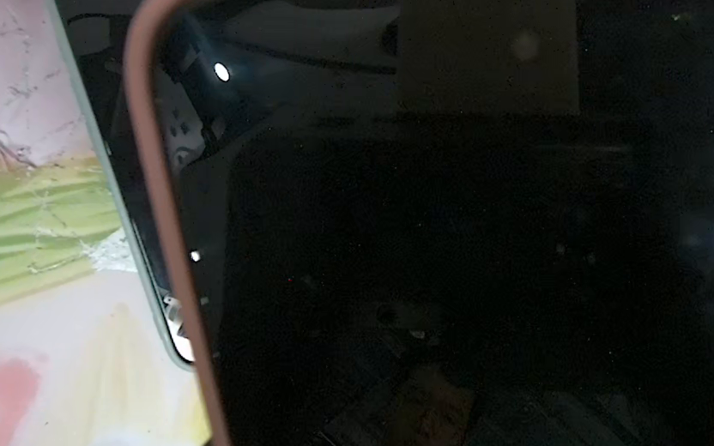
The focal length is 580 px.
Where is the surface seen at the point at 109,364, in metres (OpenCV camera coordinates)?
(-0.083, 0.044, 0.237)

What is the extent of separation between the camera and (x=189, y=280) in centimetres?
8.2

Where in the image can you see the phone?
[465,254]

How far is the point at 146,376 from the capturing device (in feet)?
0.793

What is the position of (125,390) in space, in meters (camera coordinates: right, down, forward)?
(-0.079, 0.054, 0.241)

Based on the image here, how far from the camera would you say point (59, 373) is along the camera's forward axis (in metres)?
0.234

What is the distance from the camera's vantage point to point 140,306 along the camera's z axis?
23.5 centimetres

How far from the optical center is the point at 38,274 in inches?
8.82

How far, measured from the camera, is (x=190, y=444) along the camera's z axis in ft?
0.829

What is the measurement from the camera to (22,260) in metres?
0.222

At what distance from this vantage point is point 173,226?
0.079m
